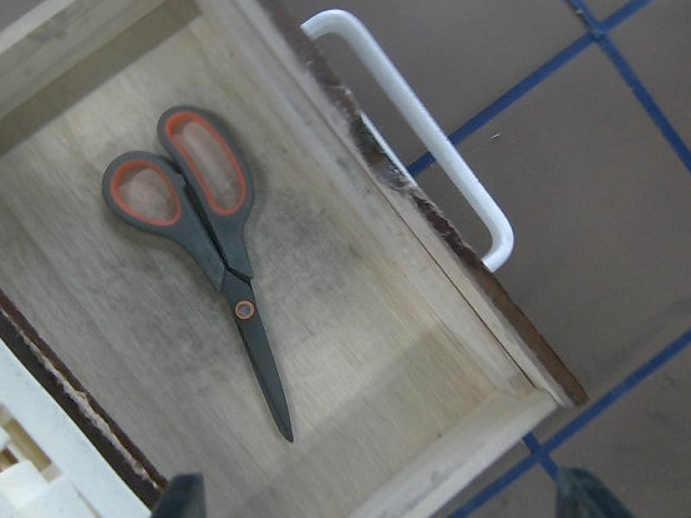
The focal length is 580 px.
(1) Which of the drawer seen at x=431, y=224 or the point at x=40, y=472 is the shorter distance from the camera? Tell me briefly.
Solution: Closer: the point at x=40, y=472
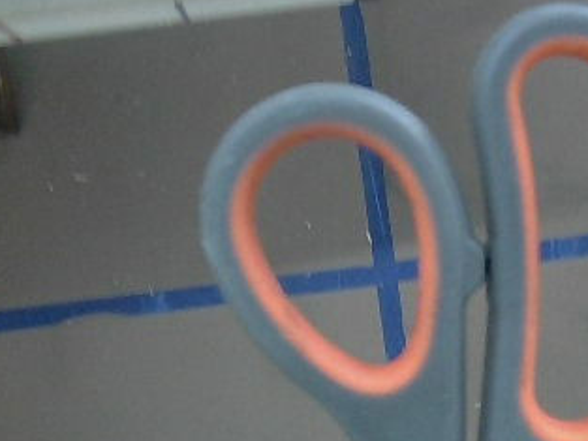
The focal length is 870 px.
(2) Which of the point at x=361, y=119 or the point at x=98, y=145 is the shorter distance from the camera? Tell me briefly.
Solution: Closer: the point at x=361, y=119
